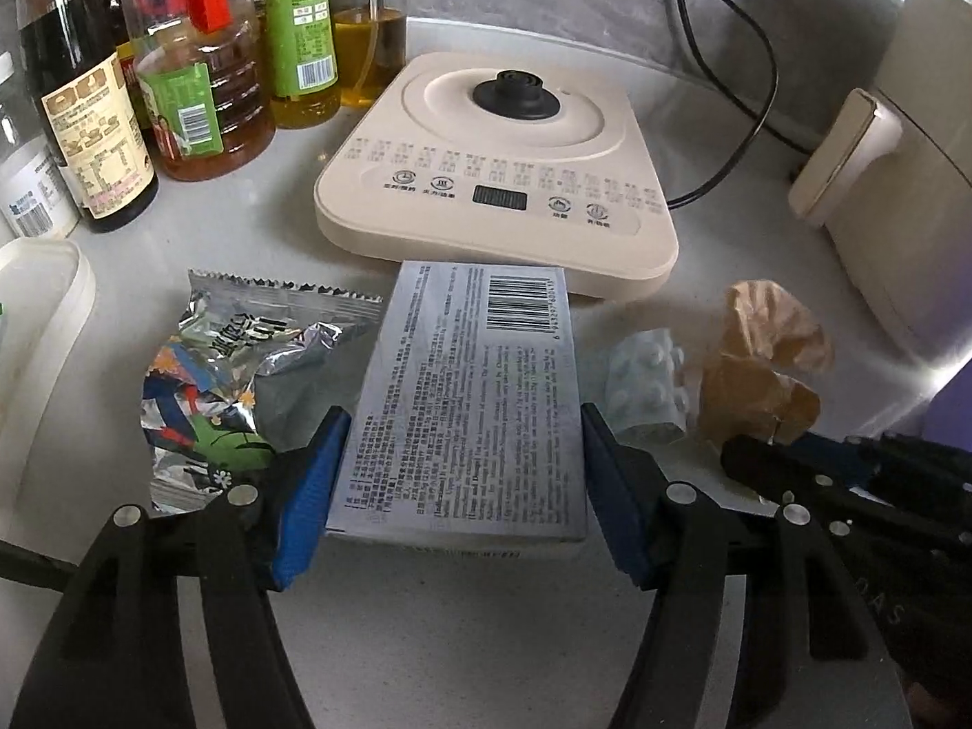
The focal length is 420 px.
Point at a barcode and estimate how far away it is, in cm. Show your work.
Pixel: (519, 302)
Endpoints: (487, 301), (552, 305)
Span in pixels = √((552 − 487)² + (305 − 301)²) = 65 px
True span ≈ 2.2 cm
Distance from the camera = focal length × true span ÷ span in pixels = 420 × 2.2 ÷ 65 = 14.2 cm
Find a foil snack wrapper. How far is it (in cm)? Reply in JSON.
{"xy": [259, 358], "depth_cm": 11.8}
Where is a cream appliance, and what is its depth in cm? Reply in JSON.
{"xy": [477, 160], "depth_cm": 20.3}
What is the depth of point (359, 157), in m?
0.20
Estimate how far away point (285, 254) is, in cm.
19.1
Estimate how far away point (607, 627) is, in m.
0.10
